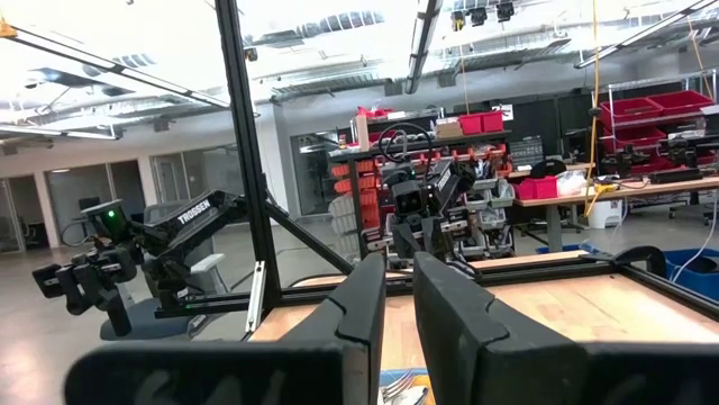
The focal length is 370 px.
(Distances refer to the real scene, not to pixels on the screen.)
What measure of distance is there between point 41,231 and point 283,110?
3399 mm

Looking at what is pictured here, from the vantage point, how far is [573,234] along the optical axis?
11.574ft

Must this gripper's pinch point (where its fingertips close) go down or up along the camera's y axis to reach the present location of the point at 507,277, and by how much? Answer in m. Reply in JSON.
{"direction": "down", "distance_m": 0.129}

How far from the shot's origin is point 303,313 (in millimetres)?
736

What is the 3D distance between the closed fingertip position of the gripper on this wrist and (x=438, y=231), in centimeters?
50.5

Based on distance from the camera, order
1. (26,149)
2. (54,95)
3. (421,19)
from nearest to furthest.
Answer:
(421,19)
(54,95)
(26,149)

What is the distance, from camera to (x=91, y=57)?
3.28 meters

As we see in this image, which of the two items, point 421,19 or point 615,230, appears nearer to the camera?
point 421,19

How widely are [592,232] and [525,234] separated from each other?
0.66 metres

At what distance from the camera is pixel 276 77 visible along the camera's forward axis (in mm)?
4284

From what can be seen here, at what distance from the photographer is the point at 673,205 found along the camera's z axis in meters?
3.77

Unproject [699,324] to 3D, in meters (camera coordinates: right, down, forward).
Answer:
(0.474, 0.167, 0.505)

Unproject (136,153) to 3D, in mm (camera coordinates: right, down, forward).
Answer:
(-2813, -638, 4583)

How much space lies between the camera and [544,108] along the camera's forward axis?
11.756 ft

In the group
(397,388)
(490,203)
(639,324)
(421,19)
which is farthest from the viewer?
(421,19)

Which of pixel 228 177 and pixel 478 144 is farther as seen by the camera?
pixel 228 177

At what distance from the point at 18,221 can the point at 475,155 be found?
5.51 m

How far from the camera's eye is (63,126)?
4266 millimetres

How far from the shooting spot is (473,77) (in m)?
4.46

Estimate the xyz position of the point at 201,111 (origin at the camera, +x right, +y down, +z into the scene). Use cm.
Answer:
(-197.9, -115.7, 457.2)

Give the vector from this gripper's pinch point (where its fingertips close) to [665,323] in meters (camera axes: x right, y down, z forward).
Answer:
(0.429, 0.152, 0.409)

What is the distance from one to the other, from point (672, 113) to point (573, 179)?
91.28 inches

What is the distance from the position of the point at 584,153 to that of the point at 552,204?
68.32 inches

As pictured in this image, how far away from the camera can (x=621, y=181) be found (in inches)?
86.68

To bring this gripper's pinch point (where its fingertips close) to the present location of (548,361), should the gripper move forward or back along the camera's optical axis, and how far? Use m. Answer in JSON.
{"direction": "back", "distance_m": 0.069}

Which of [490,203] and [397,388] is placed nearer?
[397,388]

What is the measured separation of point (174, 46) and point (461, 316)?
419.2 centimetres
